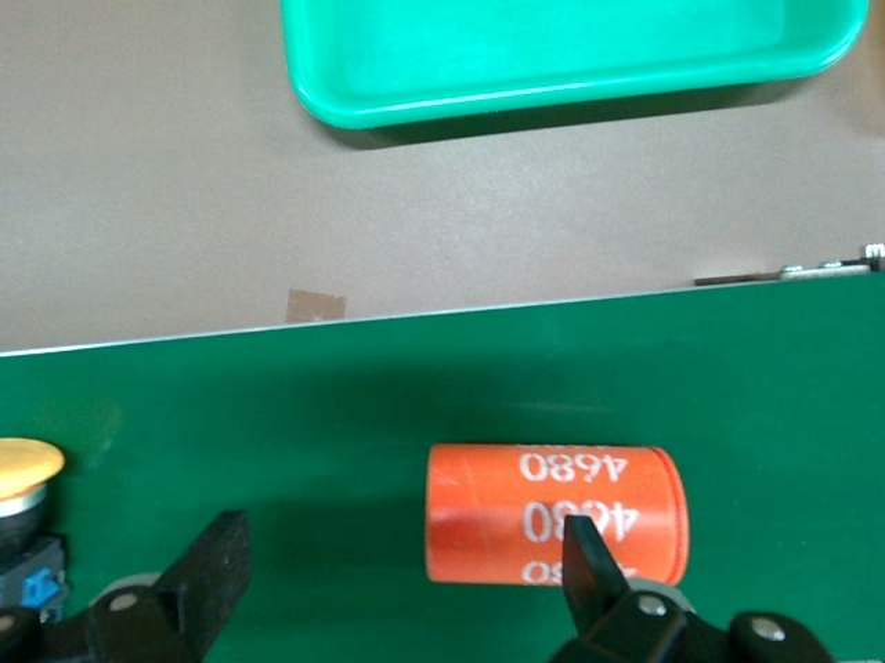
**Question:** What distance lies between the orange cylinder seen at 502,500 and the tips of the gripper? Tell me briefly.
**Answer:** Approximately 3.0 centimeters.

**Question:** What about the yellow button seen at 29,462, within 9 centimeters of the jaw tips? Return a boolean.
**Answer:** false

